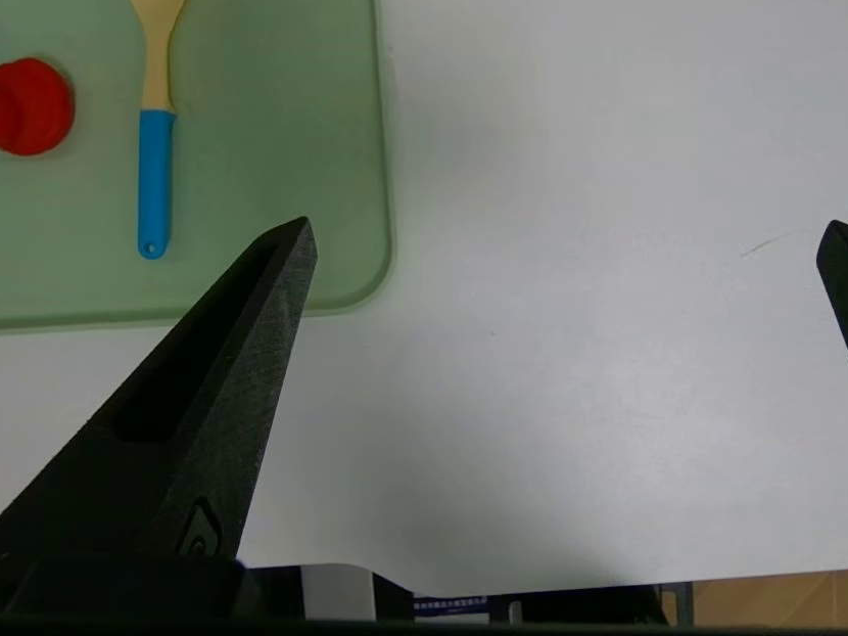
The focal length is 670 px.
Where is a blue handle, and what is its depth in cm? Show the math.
Pixel: (154, 118)
Edges: (151, 259), (157, 110)
Size in the image = √((157 - 151)² + (259 - 110)²) = 149 px
True size ≈ 7.7 cm
Distance = focal length · true size / size in the image = 670 · 7.7 / 149 = 34.6 cm
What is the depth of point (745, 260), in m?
0.369
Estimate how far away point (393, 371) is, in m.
0.368
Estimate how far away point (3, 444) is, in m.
0.364
